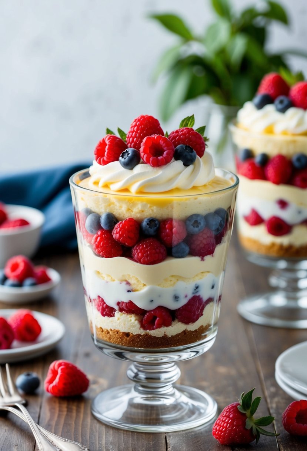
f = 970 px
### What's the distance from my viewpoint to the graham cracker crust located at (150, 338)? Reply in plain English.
In camera coordinates, the graham cracker crust located at (150, 338) has a depth of 545 mm.

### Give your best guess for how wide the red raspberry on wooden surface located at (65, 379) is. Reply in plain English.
A gripper closing on the red raspberry on wooden surface located at (65, 379) needs an opening of about 22 mm.

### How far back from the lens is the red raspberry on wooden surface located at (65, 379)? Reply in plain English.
The range from the camera to the red raspberry on wooden surface located at (65, 379) is 598 mm.

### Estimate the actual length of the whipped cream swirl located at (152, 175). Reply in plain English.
The length of the whipped cream swirl located at (152, 175) is about 70 mm.

